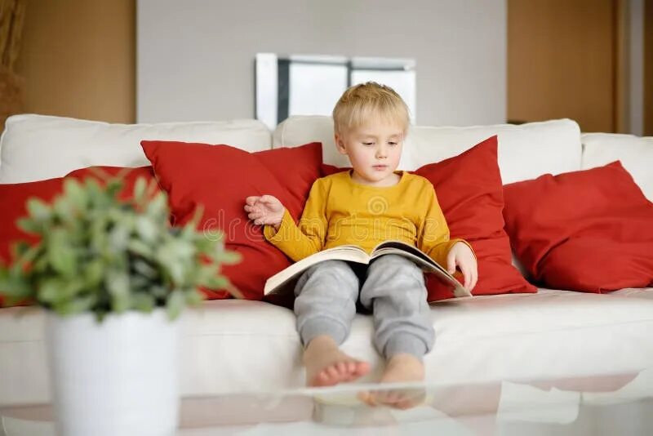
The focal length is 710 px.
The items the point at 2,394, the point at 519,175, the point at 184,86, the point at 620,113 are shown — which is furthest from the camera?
the point at 620,113

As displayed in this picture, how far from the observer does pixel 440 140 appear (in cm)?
214

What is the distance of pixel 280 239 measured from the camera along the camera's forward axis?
1.75 metres

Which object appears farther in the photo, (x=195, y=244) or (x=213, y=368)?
(x=213, y=368)

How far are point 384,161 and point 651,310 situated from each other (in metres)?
0.71

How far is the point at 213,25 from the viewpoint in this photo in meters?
4.49

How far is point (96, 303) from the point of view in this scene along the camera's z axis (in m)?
0.65

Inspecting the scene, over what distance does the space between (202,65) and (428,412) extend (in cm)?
390

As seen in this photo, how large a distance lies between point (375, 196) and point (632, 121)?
425 centimetres

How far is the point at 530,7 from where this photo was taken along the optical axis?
5.37 meters

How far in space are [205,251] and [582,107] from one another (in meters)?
5.36

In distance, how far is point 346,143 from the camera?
1862mm

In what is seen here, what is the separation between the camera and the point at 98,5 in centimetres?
463

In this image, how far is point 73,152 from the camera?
1.95m

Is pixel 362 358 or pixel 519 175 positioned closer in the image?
pixel 362 358

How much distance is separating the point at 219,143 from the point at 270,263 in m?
0.48

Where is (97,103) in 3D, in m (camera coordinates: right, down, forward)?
(-1.48, -0.74, 4.62)

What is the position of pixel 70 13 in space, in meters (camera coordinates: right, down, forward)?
(-1.65, -1.32, 4.60)

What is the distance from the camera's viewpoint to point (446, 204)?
1921 mm

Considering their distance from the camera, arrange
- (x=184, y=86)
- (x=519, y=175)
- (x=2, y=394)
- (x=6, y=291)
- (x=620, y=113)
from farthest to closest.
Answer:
(x=620, y=113) → (x=184, y=86) → (x=519, y=175) → (x=2, y=394) → (x=6, y=291)

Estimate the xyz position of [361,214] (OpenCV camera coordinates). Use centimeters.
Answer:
(9, -1, 181)

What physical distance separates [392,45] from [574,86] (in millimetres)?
1645

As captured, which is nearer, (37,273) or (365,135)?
(37,273)
